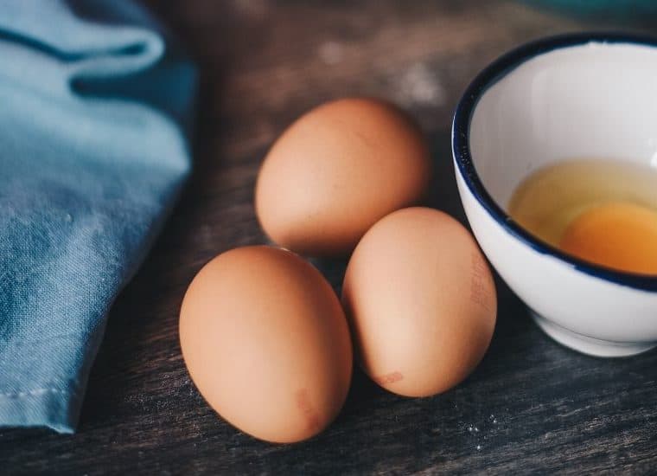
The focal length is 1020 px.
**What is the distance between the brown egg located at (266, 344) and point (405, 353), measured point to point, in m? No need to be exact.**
0.04 m.

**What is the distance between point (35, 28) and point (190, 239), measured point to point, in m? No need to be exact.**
0.10 m.

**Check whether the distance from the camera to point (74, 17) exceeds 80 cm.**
Nope.

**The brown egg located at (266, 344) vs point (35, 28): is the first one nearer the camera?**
Yep.

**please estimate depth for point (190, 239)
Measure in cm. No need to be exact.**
36 cm.

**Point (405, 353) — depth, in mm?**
285 mm.

